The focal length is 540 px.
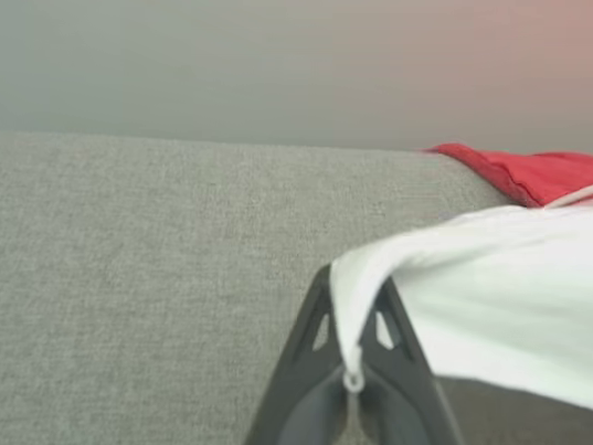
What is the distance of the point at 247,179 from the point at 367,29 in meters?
0.256

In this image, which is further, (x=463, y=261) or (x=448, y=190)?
(x=448, y=190)

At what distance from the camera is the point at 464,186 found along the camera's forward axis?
0.943 ft

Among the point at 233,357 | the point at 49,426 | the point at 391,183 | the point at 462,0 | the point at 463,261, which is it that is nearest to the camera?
the point at 463,261

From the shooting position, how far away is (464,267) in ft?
0.370

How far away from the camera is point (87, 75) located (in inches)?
20.23

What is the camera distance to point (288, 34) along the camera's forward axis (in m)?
0.472

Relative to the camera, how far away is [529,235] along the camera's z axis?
114 mm

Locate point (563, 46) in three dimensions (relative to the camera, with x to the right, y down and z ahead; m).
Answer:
(0.234, -0.155, 0.464)

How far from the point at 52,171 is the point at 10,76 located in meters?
0.323

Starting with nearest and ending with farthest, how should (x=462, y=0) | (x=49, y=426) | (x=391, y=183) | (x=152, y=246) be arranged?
(x=49, y=426), (x=152, y=246), (x=391, y=183), (x=462, y=0)

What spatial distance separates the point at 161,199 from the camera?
249 mm

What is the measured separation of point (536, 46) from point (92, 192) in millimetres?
398

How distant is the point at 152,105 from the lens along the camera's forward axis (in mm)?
533

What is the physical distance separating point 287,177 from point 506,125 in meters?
0.336

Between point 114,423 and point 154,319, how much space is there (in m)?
0.041

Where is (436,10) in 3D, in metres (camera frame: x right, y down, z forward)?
(0.116, -0.176, 0.447)

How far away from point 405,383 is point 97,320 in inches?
5.97

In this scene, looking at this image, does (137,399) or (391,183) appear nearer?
(137,399)

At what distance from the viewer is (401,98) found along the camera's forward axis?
0.512 metres

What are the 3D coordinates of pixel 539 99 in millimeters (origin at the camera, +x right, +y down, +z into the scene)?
(231, -117, 504)

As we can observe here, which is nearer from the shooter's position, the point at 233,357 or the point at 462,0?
the point at 233,357

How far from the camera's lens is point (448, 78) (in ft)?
1.619
